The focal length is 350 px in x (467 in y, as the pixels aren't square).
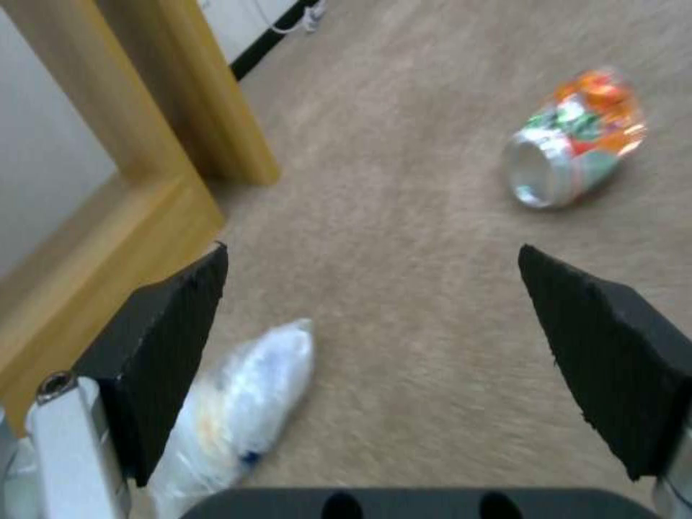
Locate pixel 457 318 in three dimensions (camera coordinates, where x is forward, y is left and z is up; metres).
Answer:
(0.275, -0.088, -0.035)

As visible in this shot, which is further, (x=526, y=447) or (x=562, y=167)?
(x=562, y=167)

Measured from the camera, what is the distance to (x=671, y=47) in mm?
330

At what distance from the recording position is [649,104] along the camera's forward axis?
30.4cm

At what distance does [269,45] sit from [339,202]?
38.90 inches

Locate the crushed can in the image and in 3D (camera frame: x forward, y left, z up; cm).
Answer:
(573,138), at (25.8, -17.0, 6.7)

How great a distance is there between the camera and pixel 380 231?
0.381 m

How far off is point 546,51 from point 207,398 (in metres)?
0.476

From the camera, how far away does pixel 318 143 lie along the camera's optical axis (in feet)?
1.943

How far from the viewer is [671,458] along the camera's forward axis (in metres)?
0.070

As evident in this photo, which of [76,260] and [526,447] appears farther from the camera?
[76,260]

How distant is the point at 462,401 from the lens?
23.6 cm

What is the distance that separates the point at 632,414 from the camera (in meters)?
0.077

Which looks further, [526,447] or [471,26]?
[471,26]

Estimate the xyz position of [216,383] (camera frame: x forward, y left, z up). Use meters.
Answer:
(0.265, 0.098, -0.071)

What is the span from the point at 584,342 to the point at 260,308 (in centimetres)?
35.5

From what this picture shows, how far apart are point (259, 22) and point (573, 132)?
1.199m

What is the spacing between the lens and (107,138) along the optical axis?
609mm
